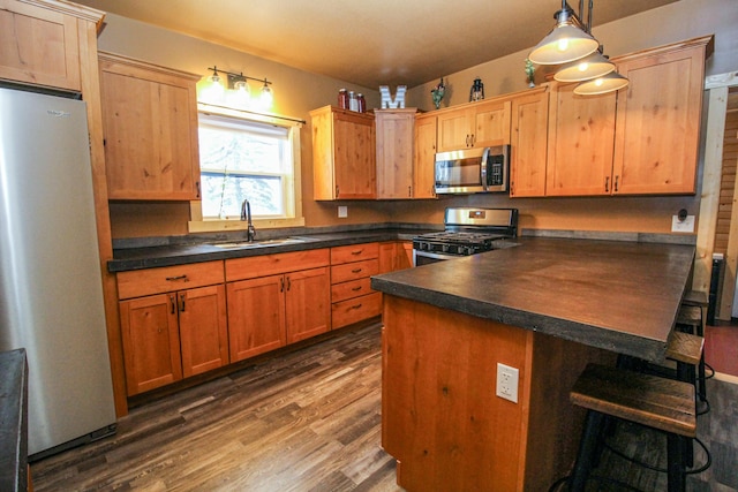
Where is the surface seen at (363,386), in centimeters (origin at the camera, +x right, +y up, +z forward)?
(-4, -97, 243)

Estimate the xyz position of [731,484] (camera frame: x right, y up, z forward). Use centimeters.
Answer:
(159, -105, 155)

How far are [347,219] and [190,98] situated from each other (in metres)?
2.07

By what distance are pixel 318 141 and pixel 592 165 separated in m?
2.51

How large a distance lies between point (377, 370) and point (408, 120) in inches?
104

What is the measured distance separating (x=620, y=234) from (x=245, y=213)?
3.21 metres

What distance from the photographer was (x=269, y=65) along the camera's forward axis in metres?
3.40

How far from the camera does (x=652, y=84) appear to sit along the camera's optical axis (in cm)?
244

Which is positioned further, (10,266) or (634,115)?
(634,115)

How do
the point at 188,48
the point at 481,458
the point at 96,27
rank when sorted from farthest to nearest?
the point at 188,48 > the point at 96,27 > the point at 481,458

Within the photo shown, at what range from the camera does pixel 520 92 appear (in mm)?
3078

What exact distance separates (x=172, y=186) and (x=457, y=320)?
88.6 inches

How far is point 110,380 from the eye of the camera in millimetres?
1922

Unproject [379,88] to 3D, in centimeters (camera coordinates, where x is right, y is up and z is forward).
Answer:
(13, 181, 404)

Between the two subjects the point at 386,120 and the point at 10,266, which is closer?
the point at 10,266

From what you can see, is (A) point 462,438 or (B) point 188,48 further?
(B) point 188,48

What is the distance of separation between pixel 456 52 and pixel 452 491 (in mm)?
3431

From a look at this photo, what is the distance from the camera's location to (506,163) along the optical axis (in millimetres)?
3186

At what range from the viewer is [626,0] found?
2.52 m

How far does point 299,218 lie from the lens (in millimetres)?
3717

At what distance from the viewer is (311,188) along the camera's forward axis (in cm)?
385

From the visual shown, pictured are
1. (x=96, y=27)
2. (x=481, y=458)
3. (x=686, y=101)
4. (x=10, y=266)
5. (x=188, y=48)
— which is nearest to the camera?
(x=481, y=458)

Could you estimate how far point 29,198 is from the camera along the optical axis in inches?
64.3
